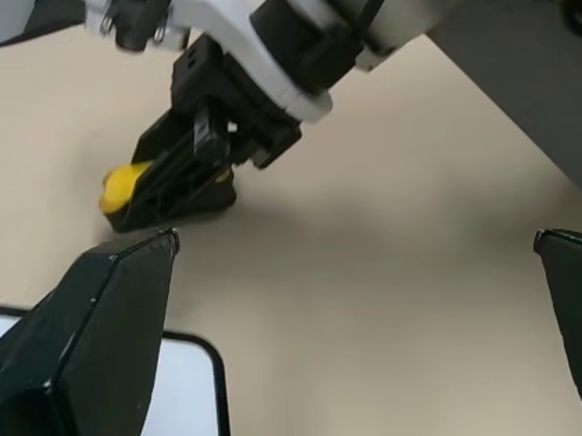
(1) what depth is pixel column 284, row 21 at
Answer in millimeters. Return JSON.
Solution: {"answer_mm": 223}
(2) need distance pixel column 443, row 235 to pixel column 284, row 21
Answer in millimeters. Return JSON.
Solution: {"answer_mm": 127}
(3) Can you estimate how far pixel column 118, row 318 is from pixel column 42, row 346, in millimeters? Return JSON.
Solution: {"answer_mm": 12}
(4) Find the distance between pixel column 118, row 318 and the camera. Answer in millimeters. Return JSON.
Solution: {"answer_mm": 75}
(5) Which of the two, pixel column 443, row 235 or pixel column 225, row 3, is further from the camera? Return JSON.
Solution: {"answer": "pixel column 443, row 235"}
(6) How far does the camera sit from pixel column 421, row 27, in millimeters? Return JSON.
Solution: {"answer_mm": 227}
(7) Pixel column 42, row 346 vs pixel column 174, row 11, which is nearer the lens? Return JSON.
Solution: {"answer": "pixel column 42, row 346"}
